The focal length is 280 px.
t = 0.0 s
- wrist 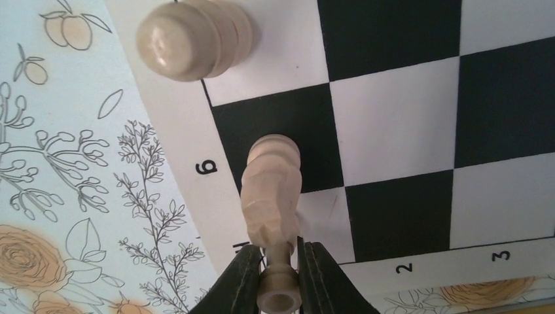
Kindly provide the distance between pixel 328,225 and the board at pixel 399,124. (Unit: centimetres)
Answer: approx. 4.5 cm
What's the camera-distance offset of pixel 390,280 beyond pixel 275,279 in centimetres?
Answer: approx. 4.1 cm
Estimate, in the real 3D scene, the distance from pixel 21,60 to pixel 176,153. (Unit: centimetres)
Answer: approx. 5.3 cm
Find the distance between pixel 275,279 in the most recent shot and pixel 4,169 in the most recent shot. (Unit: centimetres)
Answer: approx. 10.7 cm
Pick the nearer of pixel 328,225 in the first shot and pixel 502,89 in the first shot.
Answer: pixel 502,89 in the first shot
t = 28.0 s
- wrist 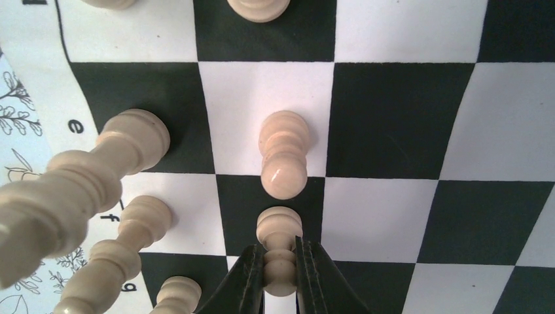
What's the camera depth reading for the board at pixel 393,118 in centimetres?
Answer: approx. 8.3 cm
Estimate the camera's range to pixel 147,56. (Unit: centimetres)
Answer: approx. 7.8 cm
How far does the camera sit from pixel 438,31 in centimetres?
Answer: approx. 7.2 cm
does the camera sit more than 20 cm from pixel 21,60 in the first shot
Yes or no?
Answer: no
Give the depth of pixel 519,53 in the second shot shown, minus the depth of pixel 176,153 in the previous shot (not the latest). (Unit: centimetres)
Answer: -2.2 cm
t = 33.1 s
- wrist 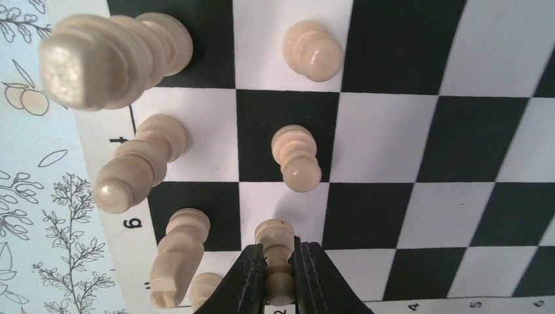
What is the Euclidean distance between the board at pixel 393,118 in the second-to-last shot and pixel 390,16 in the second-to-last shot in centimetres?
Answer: approx. 2.8 cm
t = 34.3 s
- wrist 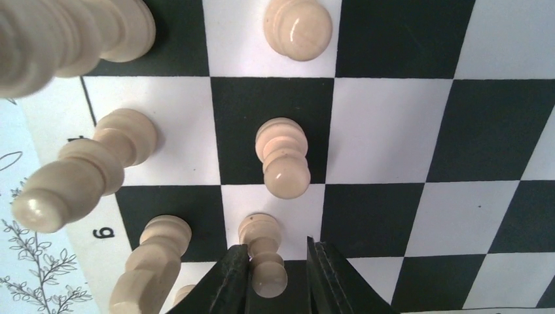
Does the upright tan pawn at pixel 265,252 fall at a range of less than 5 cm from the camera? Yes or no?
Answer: no
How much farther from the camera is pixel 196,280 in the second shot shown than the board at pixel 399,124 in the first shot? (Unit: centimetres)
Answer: 3.0 cm
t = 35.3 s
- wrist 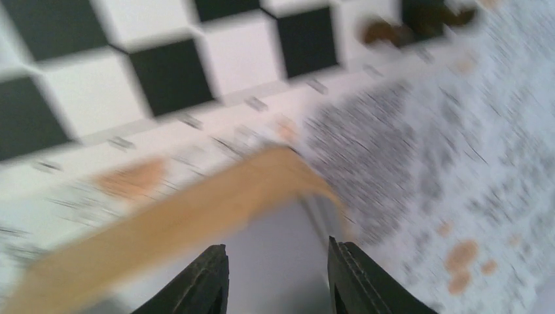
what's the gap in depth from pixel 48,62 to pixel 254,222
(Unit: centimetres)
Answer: approx. 6.6 cm
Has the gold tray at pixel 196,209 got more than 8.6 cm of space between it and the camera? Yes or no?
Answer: yes
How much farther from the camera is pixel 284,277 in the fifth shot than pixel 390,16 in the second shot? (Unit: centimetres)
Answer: 14.7 cm
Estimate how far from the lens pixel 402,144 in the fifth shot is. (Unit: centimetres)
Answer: approx. 20.1 cm
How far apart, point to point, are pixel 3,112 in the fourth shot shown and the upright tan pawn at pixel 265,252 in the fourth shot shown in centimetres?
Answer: approx. 9.1 cm
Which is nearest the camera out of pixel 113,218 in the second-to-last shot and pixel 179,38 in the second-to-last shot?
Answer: pixel 179,38 in the second-to-last shot
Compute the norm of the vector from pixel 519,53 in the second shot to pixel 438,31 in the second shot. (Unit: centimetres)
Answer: approx. 2.3 cm
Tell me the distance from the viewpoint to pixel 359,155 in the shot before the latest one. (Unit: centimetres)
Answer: approx. 9.6 cm
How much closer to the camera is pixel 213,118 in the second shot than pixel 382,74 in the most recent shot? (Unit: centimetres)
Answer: 8.9 cm
